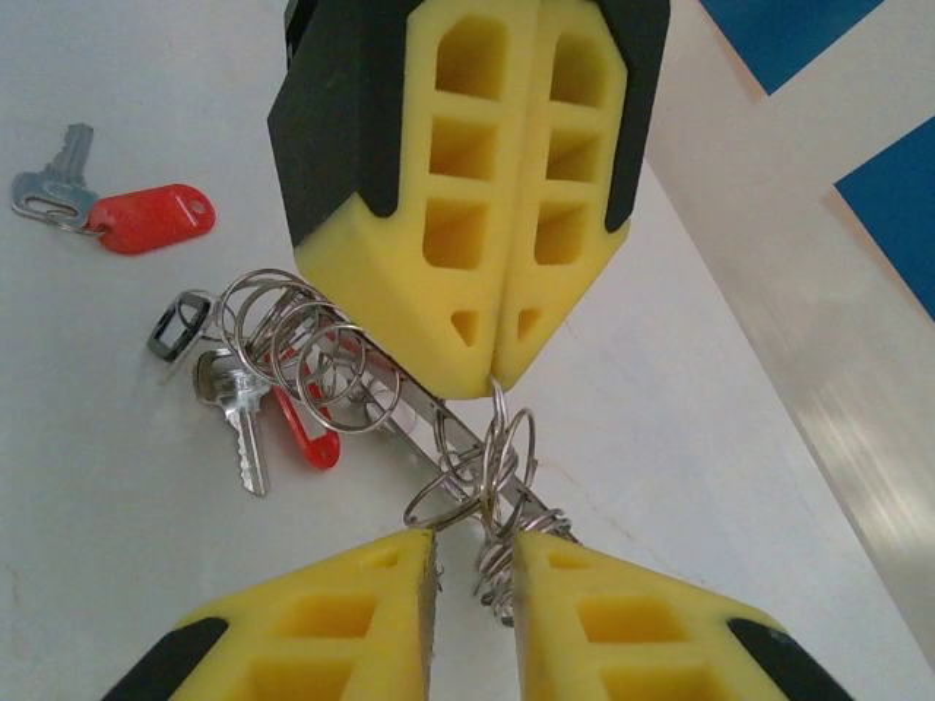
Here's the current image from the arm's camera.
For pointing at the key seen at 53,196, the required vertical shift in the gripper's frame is up.
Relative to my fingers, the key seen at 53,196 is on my left.
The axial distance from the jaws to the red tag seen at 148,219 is 13.8 centimetres.
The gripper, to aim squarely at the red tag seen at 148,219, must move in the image up.
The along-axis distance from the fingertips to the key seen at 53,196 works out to 12.8 centimetres.
